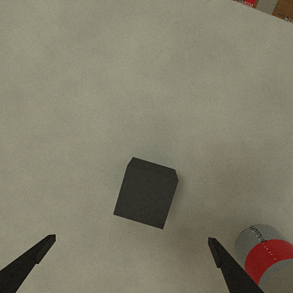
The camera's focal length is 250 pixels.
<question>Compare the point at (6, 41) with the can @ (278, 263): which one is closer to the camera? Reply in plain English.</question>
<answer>Of the point at (6, 41) and the can @ (278, 263), the shallower in depth is the can @ (278, 263).</answer>
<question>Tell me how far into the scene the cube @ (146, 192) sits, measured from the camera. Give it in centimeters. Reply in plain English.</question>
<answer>The camera is separated from the cube @ (146, 192) by 21.3 centimeters.</answer>
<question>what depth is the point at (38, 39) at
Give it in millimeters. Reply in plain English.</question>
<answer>The camera sees the point at (38, 39) at a depth of 247 millimeters.</answer>
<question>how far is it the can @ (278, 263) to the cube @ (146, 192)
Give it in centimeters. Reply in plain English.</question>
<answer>The Euclidean distance from the can @ (278, 263) to the cube @ (146, 192) measures 11.7 centimeters.</answer>
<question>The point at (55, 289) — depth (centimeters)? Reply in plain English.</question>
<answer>The point at (55, 289) has a depth from the camera of 28.0 centimeters.</answer>
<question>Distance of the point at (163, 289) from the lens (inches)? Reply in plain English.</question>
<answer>Along the camera's viewing axis, the point at (163, 289) is 10.7 inches out.</answer>
